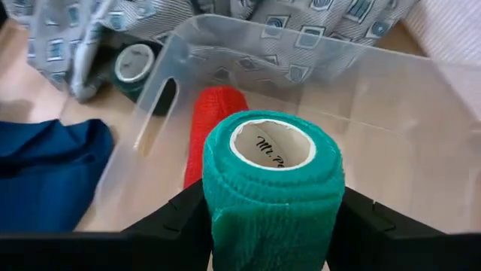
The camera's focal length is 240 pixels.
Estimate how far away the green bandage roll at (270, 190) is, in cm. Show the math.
Physical span ≈ 4.0 cm
Endpoints: (204, 190), (343, 190)
Span in the image = 343 - 204 = 139 px
Distance from the camera = focal length · physical span / span in the image = 240 · 4.0 / 139 = 6.9 cm
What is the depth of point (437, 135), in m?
0.19
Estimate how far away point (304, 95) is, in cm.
21.7
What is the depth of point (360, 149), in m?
0.20
